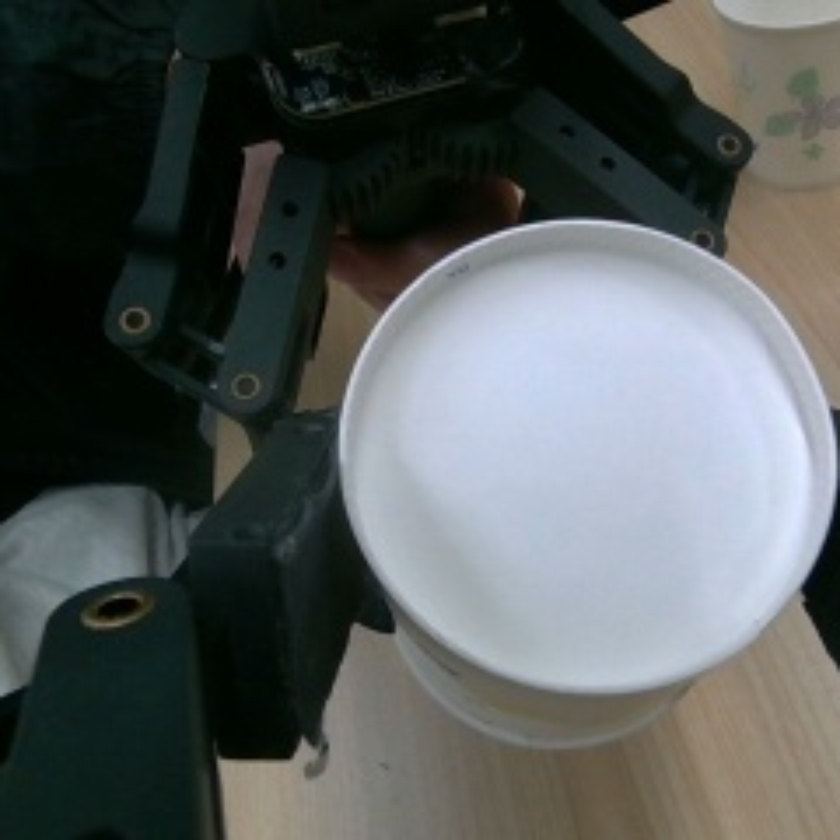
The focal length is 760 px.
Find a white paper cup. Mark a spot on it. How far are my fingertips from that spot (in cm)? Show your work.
Where the fingertips would meet: at (573, 463), depth ~ 11.2 cm
White paper cup: at (589, 428), depth ~ 8.8 cm
Forward = object depth - fingertip depth = 8.8 - 11.2 = -2.4 cm
Right of the fingertips ~ 0.0 cm
Down from the fingertips ~ -0.5 cm
Distance = sqrt(forward**2 + right**2 + down**2) = sqrt((-2.4)**2 + 0.0**2 + (-0.5)**2) = 2.5 cm
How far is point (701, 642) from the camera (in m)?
0.08
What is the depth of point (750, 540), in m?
0.08
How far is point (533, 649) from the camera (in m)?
0.08
